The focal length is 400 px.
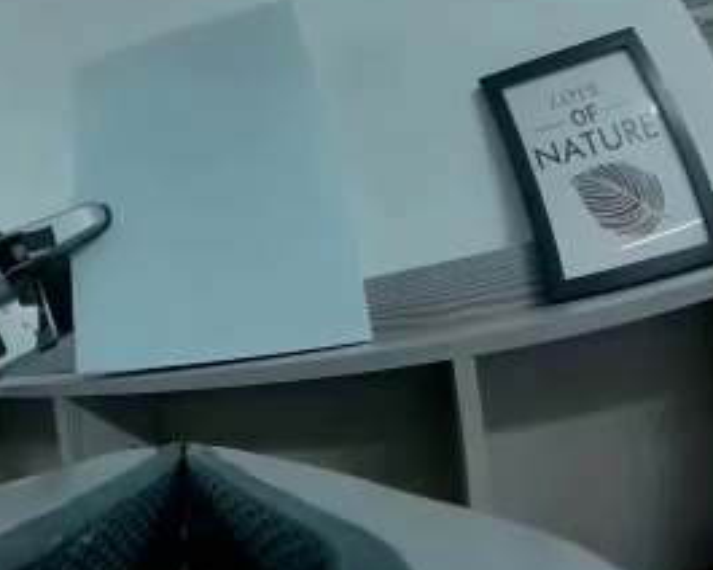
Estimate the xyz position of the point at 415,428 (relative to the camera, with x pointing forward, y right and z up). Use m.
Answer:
(0.369, 0.056, -0.125)

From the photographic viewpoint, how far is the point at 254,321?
11.83 inches

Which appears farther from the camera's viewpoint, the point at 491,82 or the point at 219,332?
the point at 491,82

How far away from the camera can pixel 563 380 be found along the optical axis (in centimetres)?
35.7

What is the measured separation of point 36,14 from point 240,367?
756 millimetres

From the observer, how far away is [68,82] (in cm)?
45.7

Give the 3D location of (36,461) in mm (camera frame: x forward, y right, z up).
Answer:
(412, -408, -257)

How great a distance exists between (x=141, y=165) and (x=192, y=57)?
0.115 m

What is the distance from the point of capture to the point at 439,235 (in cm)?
37.7

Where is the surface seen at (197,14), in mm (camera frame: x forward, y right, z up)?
(429, -178, 350)

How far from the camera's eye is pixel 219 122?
31.4 cm

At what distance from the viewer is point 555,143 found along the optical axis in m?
0.343

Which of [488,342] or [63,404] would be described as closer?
[488,342]

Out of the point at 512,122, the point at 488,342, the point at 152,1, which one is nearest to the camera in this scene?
the point at 488,342

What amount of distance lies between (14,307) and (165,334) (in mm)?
133

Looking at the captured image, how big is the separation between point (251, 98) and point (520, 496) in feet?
1.346

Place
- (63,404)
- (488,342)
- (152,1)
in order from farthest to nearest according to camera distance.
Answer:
(152,1) > (63,404) > (488,342)

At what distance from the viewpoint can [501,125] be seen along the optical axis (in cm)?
36.4

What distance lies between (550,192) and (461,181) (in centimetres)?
7.6

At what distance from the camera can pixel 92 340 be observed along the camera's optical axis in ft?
0.975

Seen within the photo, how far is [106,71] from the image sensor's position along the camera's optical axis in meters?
0.325

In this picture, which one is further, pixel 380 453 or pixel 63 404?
pixel 380 453

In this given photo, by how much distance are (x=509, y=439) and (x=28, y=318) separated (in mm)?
420
